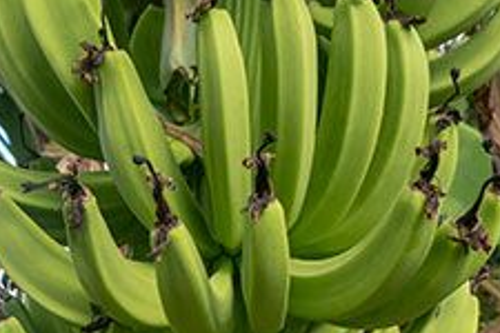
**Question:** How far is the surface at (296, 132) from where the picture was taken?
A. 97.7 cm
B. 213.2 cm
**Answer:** A

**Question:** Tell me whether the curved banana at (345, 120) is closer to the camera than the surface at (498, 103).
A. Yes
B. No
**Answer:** A

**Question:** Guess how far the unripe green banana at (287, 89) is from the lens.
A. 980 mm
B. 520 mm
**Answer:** A

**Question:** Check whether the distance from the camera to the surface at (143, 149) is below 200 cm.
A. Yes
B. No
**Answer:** A

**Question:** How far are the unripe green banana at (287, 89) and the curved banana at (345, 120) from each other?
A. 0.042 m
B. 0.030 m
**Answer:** A

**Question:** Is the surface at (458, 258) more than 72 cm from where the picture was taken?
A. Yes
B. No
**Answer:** A

